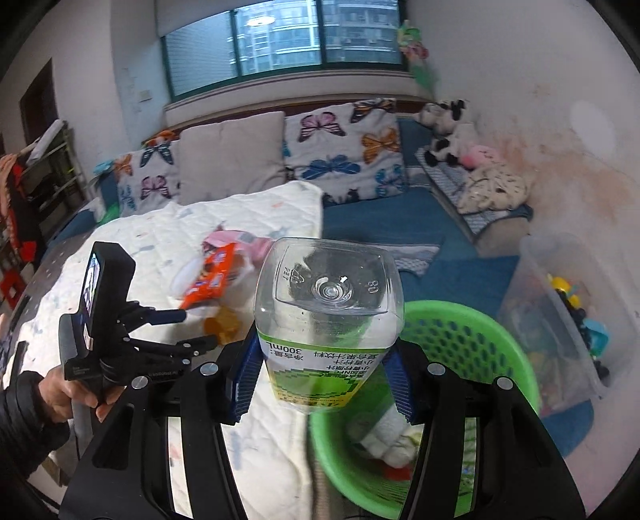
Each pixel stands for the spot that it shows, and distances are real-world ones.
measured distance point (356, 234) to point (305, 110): 65.4 centimeters
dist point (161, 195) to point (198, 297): 111.9 centimeters
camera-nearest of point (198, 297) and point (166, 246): point (198, 297)
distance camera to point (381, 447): 27.1 centimeters
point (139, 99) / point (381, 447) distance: 219.7 centimeters
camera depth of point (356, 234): 93.1 centimeters
